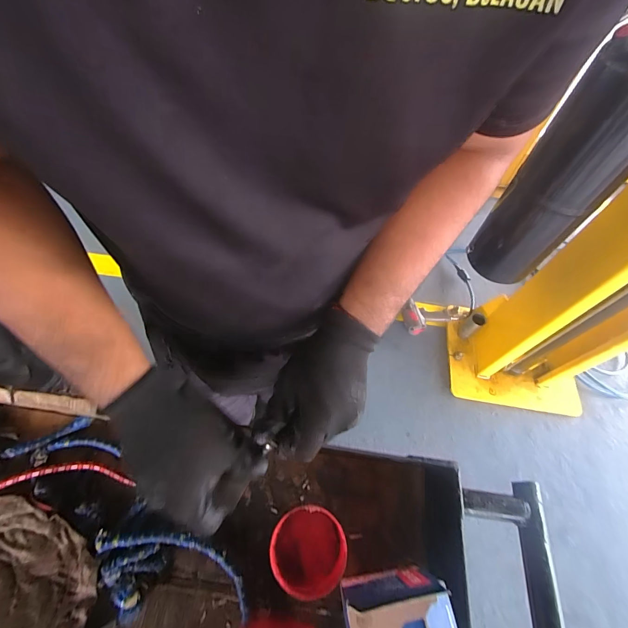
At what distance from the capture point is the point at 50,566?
306 mm

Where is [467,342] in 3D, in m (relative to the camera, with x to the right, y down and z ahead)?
(0.668, 0.126, 1.420)

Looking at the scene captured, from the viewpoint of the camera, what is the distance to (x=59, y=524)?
316 millimetres

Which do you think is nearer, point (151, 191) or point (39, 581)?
point (151, 191)

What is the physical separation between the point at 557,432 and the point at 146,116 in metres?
1.628

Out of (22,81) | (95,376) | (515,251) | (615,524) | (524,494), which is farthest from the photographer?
(615,524)

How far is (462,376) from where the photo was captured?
4.405 feet

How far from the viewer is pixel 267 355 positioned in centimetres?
41.8

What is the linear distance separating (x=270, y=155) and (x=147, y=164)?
6.6 cm

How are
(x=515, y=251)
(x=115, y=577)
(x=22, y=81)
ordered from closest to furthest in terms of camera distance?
(x=22, y=81), (x=115, y=577), (x=515, y=251)

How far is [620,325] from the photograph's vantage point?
1.014 m

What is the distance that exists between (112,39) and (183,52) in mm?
27

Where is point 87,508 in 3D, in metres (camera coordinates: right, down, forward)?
(-0.224, 0.193, 0.324)

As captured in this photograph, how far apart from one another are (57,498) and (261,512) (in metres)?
0.203

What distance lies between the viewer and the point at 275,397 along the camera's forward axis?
0.320m

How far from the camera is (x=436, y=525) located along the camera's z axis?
32.9cm

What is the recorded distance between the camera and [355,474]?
36.0cm

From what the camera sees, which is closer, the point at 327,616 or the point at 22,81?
the point at 22,81

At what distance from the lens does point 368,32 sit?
0.461 feet

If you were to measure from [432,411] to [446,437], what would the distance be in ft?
0.342

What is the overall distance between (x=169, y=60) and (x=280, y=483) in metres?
0.363

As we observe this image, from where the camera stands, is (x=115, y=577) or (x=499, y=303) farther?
(x=499, y=303)

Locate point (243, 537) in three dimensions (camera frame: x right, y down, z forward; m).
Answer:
(-0.072, 0.228, 0.334)
